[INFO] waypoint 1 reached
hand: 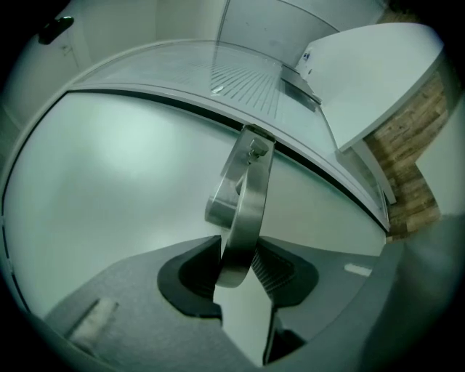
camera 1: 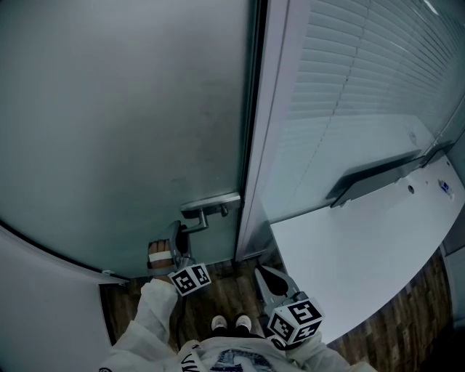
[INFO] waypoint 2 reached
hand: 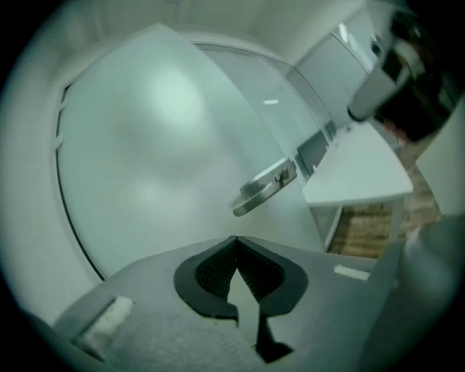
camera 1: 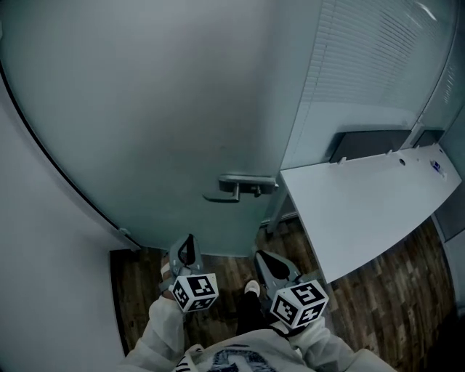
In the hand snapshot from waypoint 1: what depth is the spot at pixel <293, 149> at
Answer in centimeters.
20.8
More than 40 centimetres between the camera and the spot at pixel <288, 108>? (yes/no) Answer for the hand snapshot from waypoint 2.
yes
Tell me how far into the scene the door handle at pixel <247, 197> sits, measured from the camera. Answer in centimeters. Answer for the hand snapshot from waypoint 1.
9.8
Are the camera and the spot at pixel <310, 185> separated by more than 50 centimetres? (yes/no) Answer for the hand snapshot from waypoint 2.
yes
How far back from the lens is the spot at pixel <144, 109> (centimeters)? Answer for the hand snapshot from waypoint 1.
17.9
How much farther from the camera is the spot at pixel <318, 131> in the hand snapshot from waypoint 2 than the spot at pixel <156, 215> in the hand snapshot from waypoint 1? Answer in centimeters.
84.3
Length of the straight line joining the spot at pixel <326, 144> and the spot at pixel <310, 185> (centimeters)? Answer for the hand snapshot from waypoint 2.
81.7
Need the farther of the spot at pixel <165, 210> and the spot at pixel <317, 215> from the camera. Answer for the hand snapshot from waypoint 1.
spot at pixel <317, 215>
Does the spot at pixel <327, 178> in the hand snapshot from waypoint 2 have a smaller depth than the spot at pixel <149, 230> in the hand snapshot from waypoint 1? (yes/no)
no
